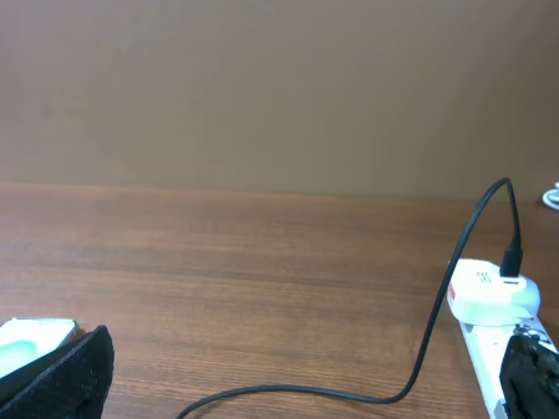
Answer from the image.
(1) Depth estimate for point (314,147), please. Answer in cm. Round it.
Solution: Approximately 62 cm.
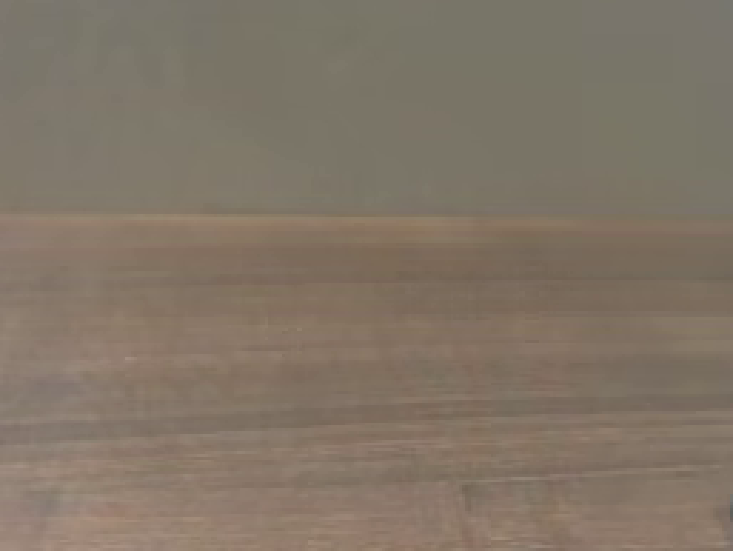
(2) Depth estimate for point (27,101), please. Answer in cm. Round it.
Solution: Approximately 59 cm.
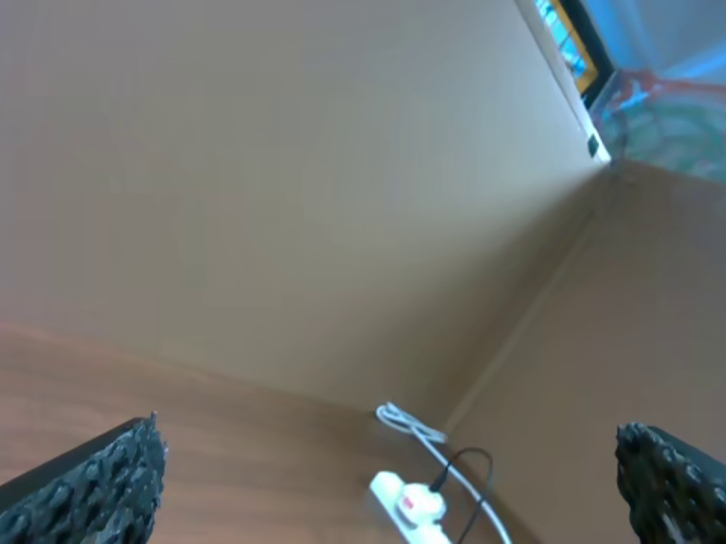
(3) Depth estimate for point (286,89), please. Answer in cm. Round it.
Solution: Approximately 62 cm.
